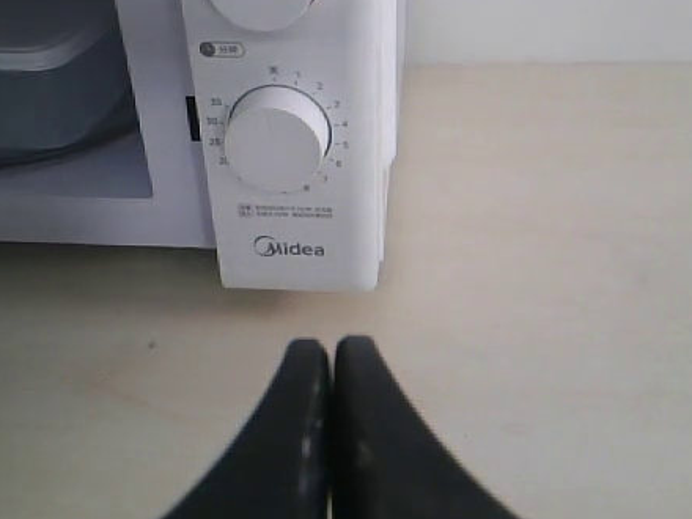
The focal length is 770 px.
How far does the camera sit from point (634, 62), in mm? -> The camera is 651mm from point (634, 62).
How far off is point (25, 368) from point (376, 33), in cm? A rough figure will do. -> The distance is about 24cm.
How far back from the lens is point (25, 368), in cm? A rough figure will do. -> 39cm.
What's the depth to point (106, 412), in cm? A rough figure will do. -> Its depth is about 36cm.
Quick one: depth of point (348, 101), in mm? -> Its depth is about 328mm.
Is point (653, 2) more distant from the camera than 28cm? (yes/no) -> yes
